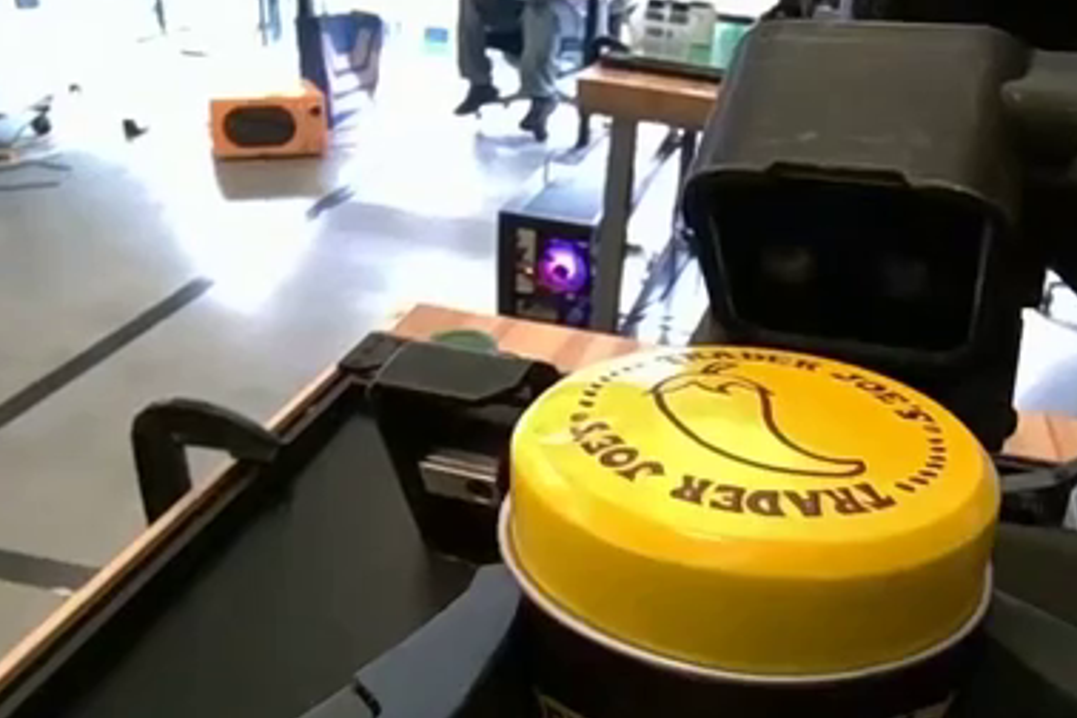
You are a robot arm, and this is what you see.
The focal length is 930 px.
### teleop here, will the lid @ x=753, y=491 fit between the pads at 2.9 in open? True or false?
true

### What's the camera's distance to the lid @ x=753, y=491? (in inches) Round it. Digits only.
3

